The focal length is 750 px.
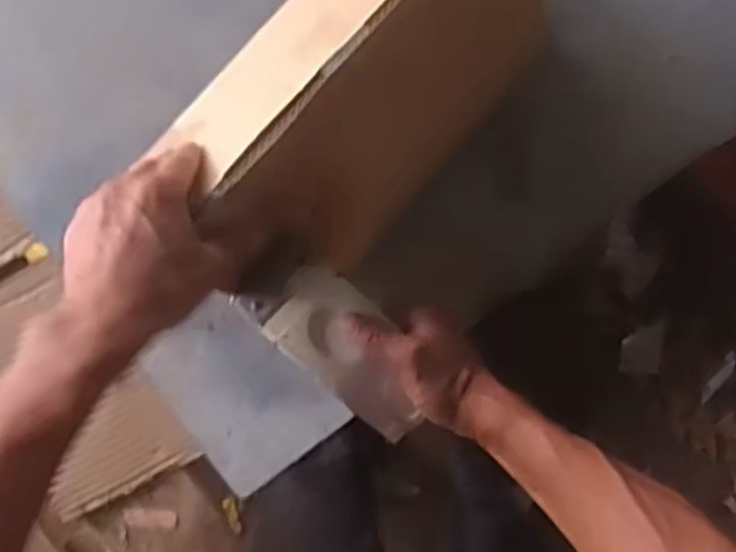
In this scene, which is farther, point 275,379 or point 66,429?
point 275,379

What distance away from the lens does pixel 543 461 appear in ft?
1.52

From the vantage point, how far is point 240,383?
67.0 centimetres

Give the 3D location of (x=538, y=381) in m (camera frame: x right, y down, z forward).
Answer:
(0.347, 0.212, 1.472)

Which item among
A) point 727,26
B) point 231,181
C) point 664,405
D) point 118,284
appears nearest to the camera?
point 118,284

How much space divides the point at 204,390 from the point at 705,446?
1083 mm

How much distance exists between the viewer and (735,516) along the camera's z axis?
54.36 inches

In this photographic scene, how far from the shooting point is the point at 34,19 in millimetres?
663

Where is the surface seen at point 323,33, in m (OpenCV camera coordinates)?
(-0.028, -0.170, 0.536)

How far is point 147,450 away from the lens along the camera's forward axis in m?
0.69

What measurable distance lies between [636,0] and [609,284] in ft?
2.64

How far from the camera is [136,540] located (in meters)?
0.69

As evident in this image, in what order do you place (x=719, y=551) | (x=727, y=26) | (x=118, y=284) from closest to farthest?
1. (x=719, y=551)
2. (x=118, y=284)
3. (x=727, y=26)

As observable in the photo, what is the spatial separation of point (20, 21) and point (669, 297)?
1106 millimetres

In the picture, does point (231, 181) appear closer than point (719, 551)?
No

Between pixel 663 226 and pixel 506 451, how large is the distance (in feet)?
3.07

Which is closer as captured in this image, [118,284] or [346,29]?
[118,284]

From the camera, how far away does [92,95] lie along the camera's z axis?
676mm

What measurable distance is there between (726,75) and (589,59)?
13.2 cm

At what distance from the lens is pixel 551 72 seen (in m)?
0.70

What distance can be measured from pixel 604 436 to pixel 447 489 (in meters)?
0.35

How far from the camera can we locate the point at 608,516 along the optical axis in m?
0.43

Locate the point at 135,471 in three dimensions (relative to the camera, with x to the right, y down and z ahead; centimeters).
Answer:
(-19.3, 16.7, 68.8)
